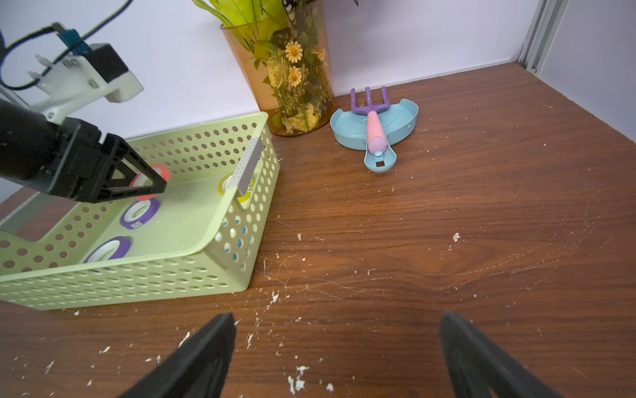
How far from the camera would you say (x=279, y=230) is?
0.282 meters

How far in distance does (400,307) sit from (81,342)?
33.5cm

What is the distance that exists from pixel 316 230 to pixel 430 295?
0.437 feet

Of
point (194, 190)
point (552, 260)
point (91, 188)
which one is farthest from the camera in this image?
point (194, 190)

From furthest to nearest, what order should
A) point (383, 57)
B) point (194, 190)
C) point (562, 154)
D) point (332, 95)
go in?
point (383, 57) → point (332, 95) → point (194, 190) → point (562, 154)

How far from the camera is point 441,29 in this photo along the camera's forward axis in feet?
1.436

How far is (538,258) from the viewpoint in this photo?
197 millimetres

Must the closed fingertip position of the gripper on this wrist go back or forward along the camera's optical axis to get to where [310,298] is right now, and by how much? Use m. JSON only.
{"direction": "forward", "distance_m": 0.121}

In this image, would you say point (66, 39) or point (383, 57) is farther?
point (383, 57)

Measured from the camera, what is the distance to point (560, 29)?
40.4cm

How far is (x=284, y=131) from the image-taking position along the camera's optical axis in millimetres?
421

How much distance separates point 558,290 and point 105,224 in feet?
1.847

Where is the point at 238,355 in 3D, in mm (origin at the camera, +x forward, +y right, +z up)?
(196, -79, -127)

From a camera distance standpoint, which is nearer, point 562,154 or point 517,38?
point 562,154

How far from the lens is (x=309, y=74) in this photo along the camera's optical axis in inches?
14.48

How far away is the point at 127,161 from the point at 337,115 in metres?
0.318

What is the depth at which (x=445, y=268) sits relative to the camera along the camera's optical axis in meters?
0.208

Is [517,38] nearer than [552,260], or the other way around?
[552,260]

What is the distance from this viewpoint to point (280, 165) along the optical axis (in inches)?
14.88

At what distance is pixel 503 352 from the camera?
71 mm

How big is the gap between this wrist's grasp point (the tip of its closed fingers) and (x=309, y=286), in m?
0.135

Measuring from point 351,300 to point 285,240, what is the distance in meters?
0.104

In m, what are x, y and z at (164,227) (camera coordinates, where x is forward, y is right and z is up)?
(0.333, -0.244, -0.037)

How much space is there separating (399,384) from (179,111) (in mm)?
671

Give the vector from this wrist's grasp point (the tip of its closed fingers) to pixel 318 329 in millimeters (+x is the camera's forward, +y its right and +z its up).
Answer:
(102, -12, -55)

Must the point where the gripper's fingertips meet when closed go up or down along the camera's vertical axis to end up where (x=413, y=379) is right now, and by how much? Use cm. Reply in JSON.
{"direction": "down", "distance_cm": 6.9}

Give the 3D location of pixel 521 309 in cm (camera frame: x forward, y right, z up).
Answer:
(17.4, 15.2, -8.0)
